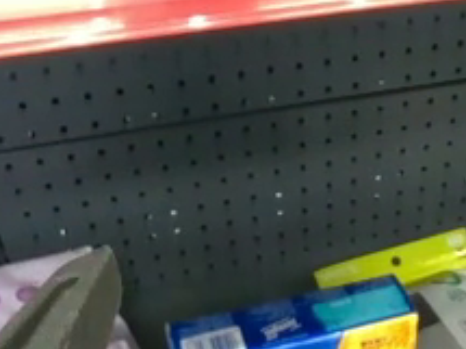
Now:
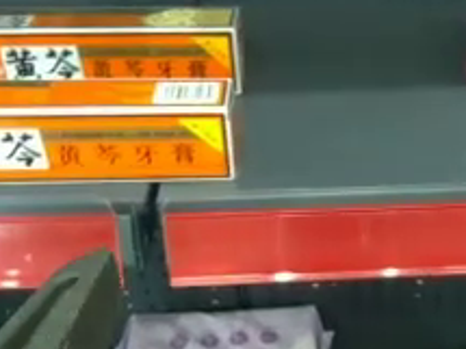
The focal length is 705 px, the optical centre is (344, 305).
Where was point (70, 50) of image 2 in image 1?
out of view
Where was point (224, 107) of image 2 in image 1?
out of view
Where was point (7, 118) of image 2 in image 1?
out of view
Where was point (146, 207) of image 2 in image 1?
out of view
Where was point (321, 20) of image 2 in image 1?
out of view
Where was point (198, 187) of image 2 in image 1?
out of view
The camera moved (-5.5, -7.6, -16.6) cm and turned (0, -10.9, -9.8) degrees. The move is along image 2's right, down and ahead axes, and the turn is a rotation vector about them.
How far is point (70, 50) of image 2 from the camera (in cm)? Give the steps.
Match in image 1: out of view, so can't triangulate
Depth ≈ 46.0 cm
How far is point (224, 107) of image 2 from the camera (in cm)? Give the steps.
Match in image 1: out of view, so can't triangulate
Depth ≈ 37.6 cm
